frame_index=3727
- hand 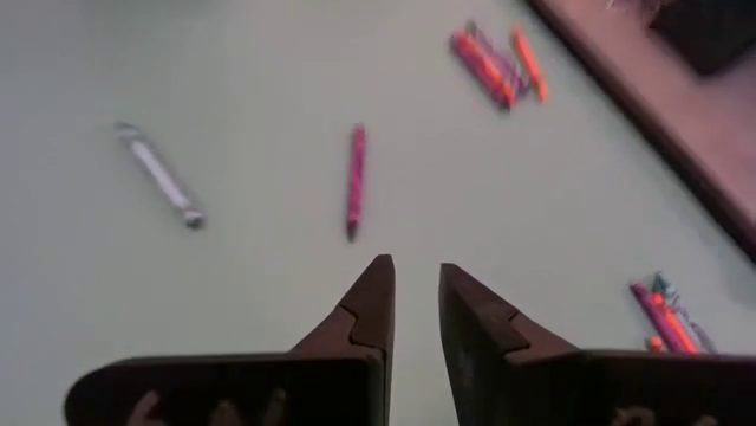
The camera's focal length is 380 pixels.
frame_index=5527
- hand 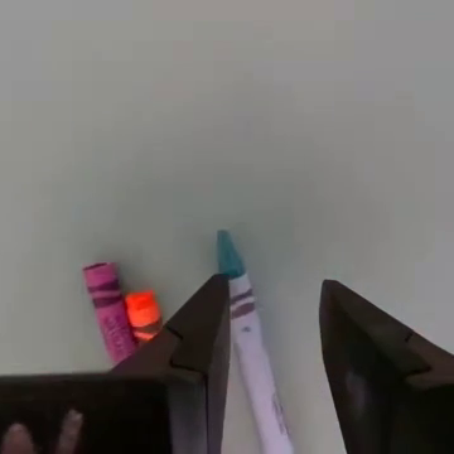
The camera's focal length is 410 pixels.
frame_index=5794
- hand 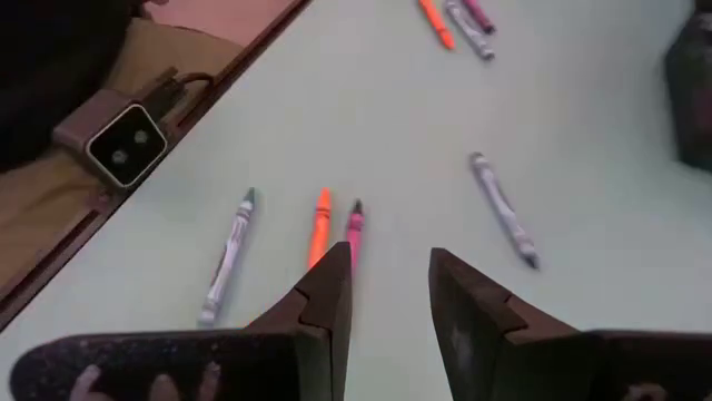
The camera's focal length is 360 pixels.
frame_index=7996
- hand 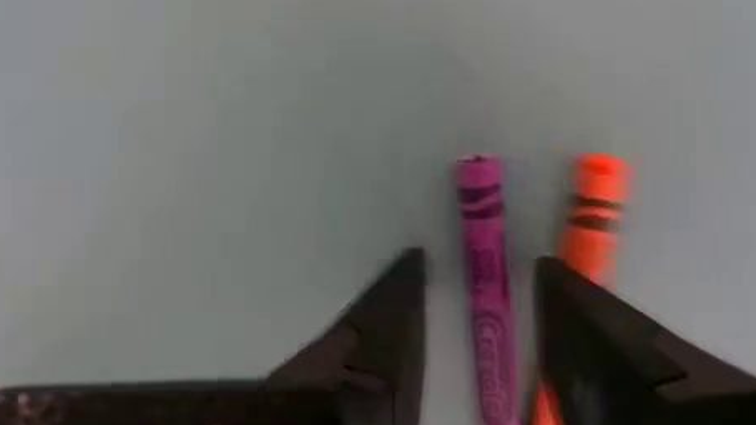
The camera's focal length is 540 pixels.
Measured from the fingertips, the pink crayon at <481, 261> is 12 mm away.
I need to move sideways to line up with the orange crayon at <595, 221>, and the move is 19 mm to the right.
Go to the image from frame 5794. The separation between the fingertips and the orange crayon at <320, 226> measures 104 mm.
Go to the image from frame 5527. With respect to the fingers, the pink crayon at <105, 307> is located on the left.
